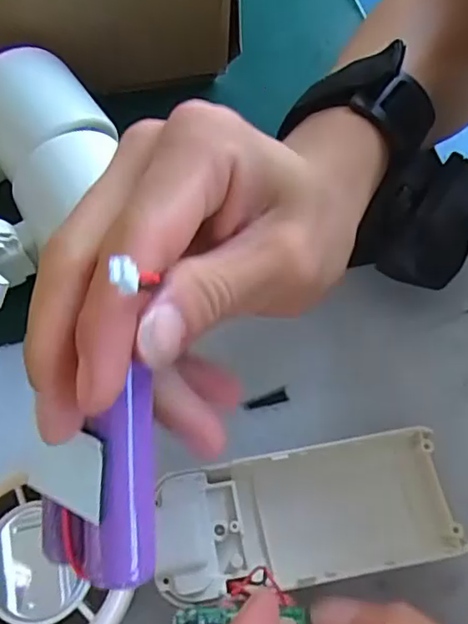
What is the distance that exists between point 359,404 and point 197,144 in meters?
0.150

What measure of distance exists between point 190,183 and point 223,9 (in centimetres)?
18.7

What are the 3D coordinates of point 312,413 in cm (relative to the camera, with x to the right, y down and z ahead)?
(3.2, 4.2, 25.4)

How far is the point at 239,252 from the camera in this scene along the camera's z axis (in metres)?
0.157

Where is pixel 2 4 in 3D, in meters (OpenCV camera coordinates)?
(-0.105, -0.139, 0.250)

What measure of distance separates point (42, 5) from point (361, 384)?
22.3 cm

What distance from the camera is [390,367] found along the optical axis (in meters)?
0.263

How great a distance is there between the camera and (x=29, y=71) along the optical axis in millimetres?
259

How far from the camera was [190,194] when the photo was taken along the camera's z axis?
0.141 m

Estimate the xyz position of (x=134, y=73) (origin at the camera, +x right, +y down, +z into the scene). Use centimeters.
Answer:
(-5.4, -13.0, 30.8)

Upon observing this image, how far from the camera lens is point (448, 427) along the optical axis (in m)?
0.253

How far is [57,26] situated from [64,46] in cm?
1.2

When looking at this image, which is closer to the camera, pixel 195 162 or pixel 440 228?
pixel 195 162

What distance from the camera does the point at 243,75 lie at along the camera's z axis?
0.327 metres

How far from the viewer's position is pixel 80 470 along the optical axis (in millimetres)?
146

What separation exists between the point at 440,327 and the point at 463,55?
0.416 ft

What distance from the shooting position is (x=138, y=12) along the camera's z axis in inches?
10.80

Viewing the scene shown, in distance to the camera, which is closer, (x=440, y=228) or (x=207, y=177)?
(x=207, y=177)

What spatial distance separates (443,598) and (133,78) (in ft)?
0.910

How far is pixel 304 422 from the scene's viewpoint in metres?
0.253
